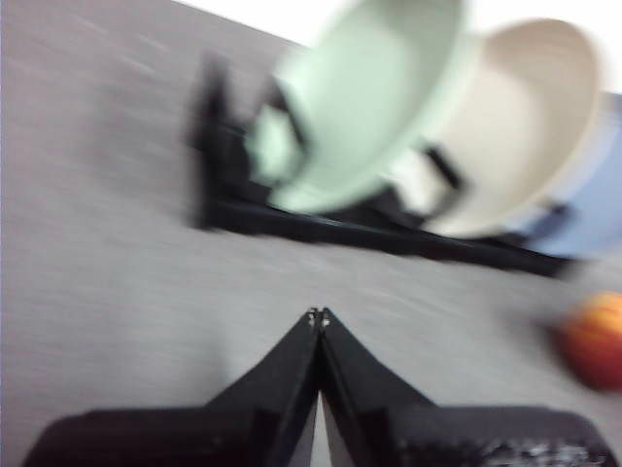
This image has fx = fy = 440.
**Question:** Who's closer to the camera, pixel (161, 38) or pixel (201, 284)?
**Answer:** It looks like pixel (201, 284) is nearer.

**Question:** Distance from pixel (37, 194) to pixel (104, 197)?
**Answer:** ~36 millimeters

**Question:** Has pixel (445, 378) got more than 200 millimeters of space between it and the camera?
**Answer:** Yes

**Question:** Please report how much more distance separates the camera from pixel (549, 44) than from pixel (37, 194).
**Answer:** It's 83 millimeters farther away.

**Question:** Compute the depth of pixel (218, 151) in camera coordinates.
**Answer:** 247 millimeters from the camera.

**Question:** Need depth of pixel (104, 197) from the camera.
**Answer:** Maybe 280 millimeters.

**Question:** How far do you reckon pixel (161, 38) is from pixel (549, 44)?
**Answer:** My estimate is 402 millimeters.

